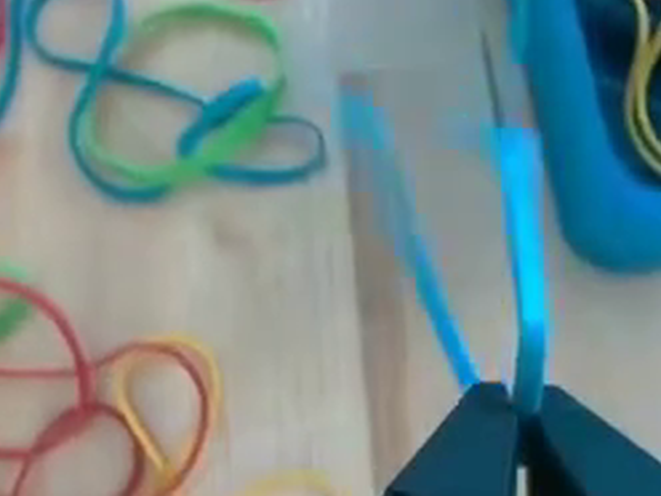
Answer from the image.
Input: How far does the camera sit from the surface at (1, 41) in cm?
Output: 26.0 centimetres.
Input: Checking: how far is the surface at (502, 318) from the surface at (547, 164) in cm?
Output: 4.6 centimetres.
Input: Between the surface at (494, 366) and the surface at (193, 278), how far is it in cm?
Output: 8.2 centimetres.
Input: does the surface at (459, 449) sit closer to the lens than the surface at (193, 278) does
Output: Yes.
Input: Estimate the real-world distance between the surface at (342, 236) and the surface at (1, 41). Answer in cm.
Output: 11.1 centimetres.
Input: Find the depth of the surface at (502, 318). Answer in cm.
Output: 22.8 centimetres.
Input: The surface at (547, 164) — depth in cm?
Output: 23.8 centimetres.
